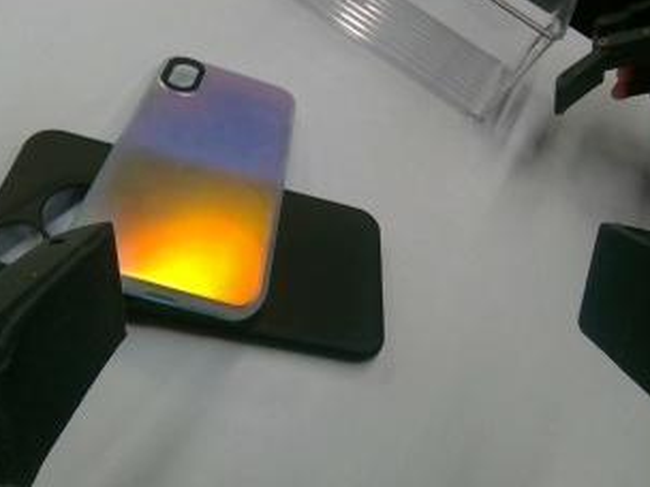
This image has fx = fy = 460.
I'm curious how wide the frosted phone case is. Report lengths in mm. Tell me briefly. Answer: About 73 mm, judging by the image.
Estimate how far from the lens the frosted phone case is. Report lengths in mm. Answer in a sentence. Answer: I'd say 191 mm.
